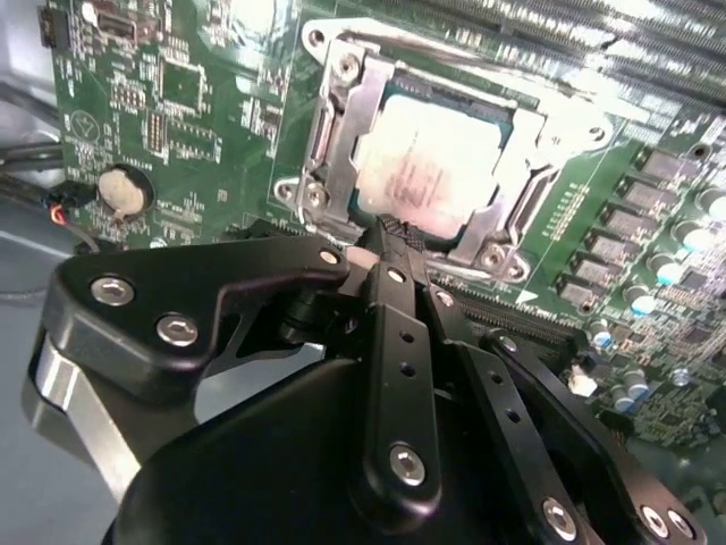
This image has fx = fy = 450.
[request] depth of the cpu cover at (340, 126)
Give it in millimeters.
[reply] About 150 millimeters.
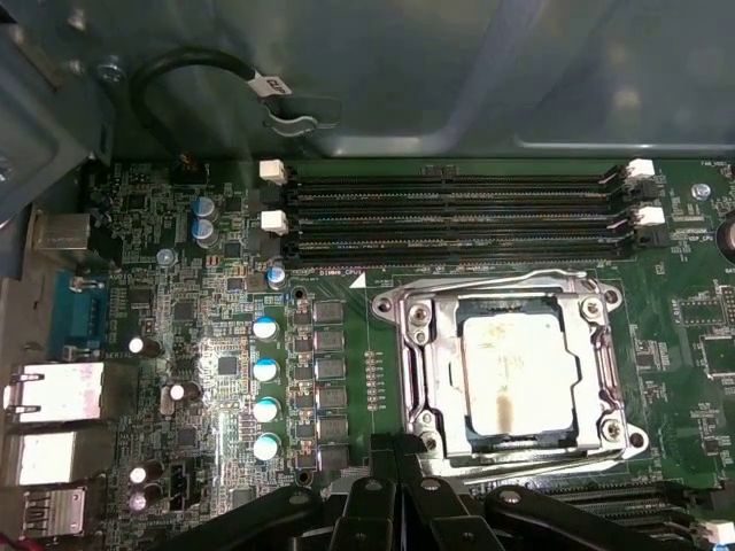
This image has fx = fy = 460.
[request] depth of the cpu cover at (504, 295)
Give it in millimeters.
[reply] About 177 millimeters.
